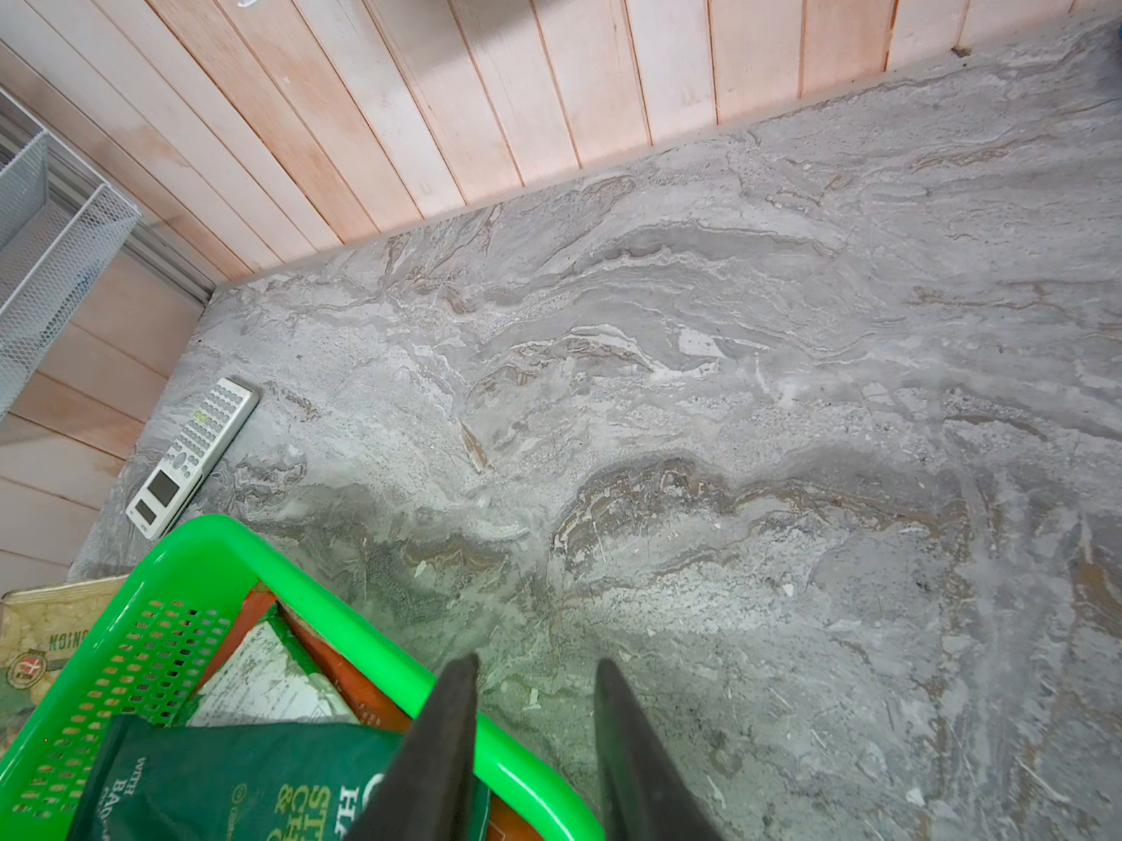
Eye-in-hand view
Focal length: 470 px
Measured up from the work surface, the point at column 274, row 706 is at 5.0 cm.
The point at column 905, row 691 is 0.0 cm above the work surface.
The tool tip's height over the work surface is 19.3 cm.
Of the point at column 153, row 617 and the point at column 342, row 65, the point at column 153, row 617 is lower.
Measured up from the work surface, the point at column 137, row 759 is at 8.4 cm.
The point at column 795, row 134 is 0.0 cm above the work surface.
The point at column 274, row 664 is 4.9 cm above the work surface.
